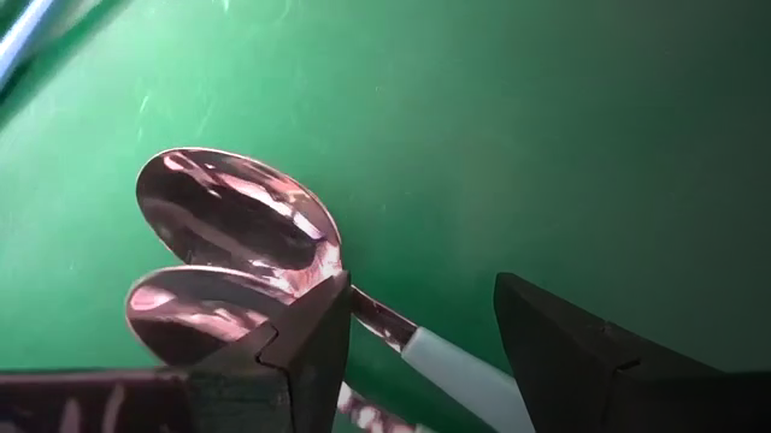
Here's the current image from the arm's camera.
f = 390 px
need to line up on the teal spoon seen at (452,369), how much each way right: 0.8 cm; down: 2.3 cm
